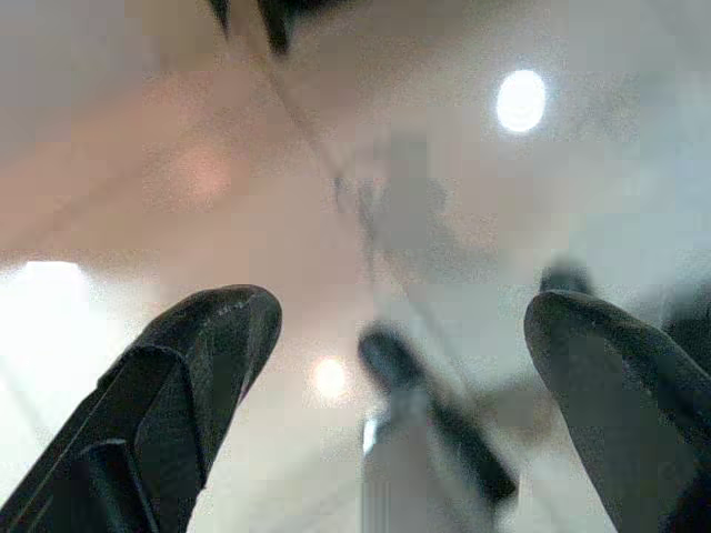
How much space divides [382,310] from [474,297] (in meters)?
0.138

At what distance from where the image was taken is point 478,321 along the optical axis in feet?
2.208

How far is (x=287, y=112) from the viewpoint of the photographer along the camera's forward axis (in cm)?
68.6

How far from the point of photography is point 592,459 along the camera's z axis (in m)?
0.082

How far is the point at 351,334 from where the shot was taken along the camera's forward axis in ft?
2.229

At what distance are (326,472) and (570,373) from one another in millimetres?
660

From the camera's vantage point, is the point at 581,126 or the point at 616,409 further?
the point at 581,126

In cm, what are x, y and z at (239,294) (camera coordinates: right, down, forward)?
(-2.4, 0.5, 9.0)

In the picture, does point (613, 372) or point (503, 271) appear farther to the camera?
point (503, 271)

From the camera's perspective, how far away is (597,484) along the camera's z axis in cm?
8.1

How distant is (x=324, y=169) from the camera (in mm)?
681

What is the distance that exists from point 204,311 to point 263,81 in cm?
68.7

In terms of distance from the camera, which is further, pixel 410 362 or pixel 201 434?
pixel 410 362

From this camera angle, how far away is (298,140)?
68.4cm

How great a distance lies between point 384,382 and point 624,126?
520mm

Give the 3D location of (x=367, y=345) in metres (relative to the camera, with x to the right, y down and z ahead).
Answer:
(0.010, 0.117, 0.673)

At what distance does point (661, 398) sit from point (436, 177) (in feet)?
2.072

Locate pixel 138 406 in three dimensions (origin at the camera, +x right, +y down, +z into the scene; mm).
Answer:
(-30, 19, 60)

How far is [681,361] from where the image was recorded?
0.226 feet

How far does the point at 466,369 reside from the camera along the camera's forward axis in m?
0.671

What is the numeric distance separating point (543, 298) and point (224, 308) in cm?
6.8
